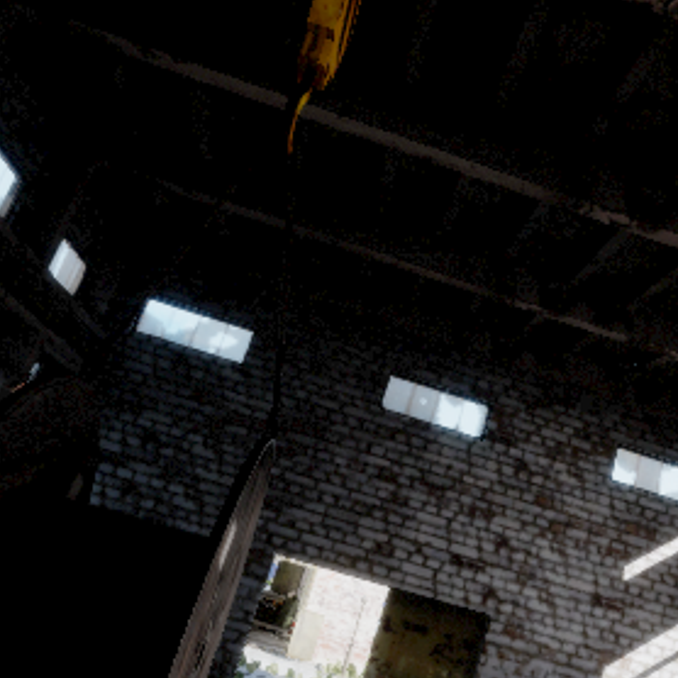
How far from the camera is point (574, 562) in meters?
19.1

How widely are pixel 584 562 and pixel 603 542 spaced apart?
2.42 ft

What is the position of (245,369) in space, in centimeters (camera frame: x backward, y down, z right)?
(-2013, 83, -219)

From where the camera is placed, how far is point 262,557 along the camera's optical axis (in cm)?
1895

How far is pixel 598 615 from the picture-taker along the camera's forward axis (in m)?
18.8

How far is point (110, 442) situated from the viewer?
19548 mm

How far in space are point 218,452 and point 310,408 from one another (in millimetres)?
2458

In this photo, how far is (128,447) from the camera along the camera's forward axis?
1953 centimetres

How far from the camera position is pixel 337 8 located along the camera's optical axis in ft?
10.5

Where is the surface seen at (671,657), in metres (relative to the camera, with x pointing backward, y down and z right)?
(-18.56, 8.13, 8.49)

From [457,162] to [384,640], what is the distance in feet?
43.7

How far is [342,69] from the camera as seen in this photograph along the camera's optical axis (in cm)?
1191

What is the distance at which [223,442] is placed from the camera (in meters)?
19.6

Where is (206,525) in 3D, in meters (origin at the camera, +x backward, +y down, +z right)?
(-19.11, 4.49, -2.99)

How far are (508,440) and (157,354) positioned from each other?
9105 millimetres

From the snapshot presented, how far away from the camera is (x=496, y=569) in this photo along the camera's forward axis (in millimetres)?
19019
